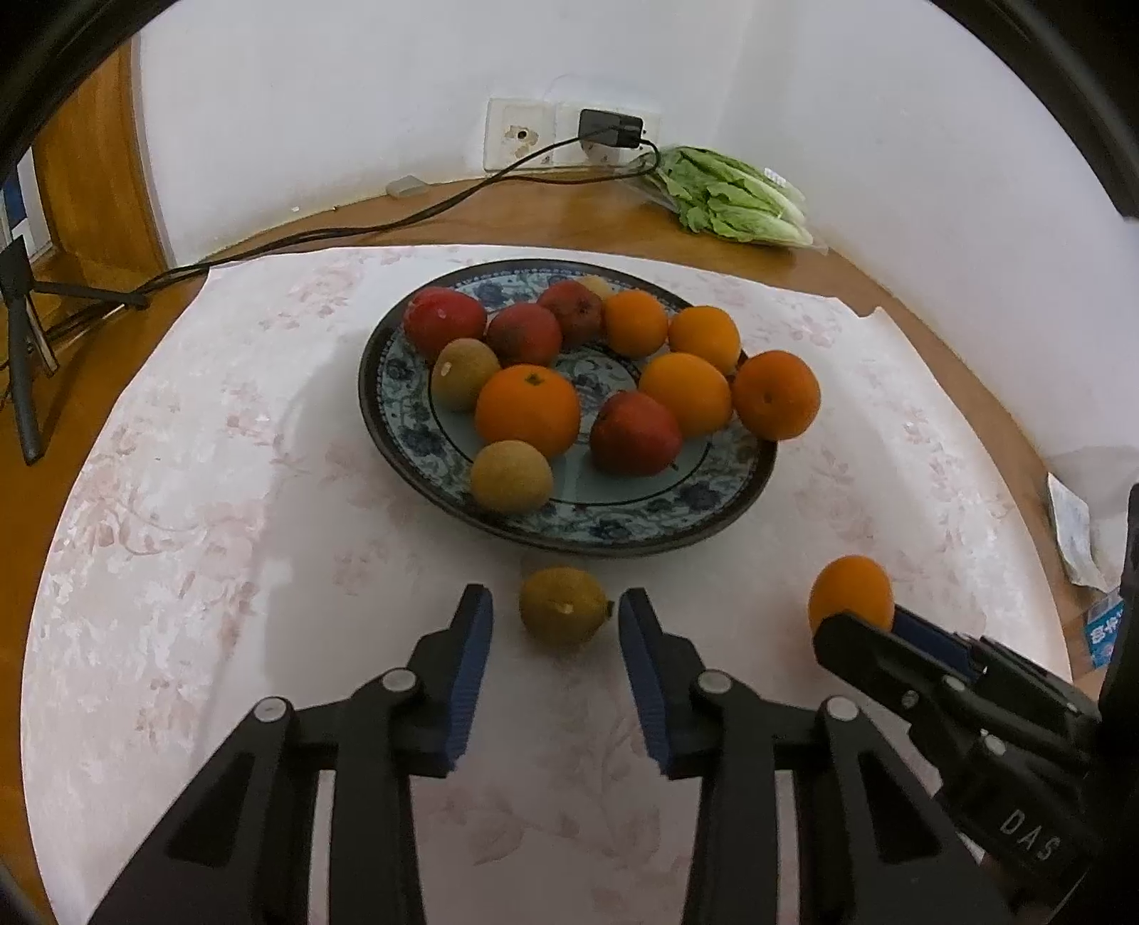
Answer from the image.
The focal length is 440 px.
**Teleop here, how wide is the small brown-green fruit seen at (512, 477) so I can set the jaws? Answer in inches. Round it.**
Close to 1 in.

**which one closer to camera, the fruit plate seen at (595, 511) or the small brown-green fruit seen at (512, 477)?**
The small brown-green fruit is nearer.

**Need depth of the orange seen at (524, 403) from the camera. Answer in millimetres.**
The depth is 134 mm.

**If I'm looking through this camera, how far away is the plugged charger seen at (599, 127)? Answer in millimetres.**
It's about 360 mm away.

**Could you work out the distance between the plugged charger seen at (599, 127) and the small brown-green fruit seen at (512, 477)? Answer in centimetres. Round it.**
Close to 47 cm.

